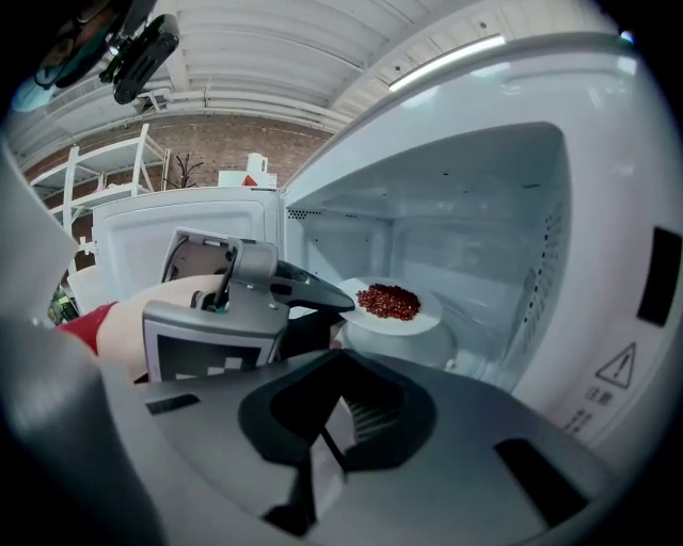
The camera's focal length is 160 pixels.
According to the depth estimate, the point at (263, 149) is 1.5 m from the camera.
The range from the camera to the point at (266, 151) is 1.5 m.
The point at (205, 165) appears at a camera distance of 1.2 m.
